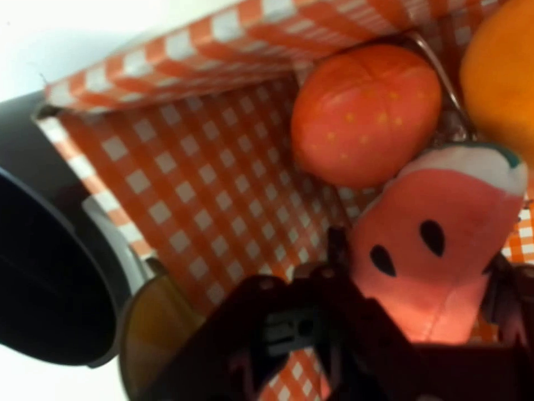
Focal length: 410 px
Where in the image do you see the watermelon plush toy, and how far from the camera (in millimeters)? Answer: (x=455, y=218), 123 mm
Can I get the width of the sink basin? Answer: Not found
Find the checked basket. Give the pixel, then the depth in millimeters. Answer: (x=188, y=189), 123 mm
Give a pixel on the red oval plush, and its distance along the optical axis in millimeters. Answer: (x=366, y=116), 123 mm
